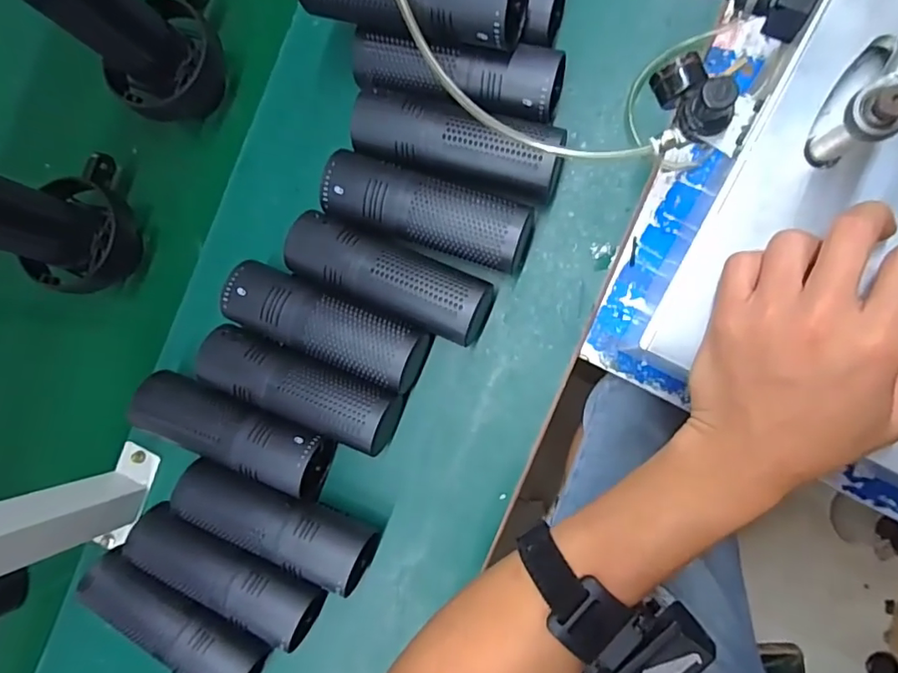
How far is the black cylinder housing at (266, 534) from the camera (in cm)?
45.4
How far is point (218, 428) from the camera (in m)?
0.434
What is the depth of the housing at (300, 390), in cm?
45.6
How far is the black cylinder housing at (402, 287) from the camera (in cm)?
44.5
